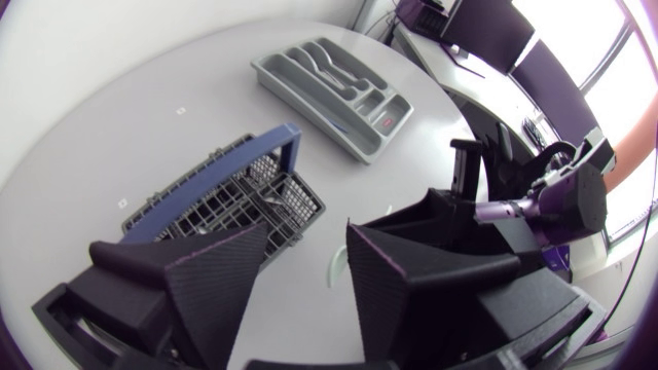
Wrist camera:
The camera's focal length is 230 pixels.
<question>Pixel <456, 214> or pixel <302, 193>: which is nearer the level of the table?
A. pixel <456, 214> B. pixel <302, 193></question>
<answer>B</answer>
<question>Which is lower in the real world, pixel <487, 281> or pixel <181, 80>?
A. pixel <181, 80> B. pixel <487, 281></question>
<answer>A</answer>
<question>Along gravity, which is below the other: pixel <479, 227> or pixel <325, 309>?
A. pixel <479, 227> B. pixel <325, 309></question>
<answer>B</answer>
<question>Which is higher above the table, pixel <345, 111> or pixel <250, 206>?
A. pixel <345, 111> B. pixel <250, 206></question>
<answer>B</answer>
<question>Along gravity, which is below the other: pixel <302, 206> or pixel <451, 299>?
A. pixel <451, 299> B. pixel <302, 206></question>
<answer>B</answer>
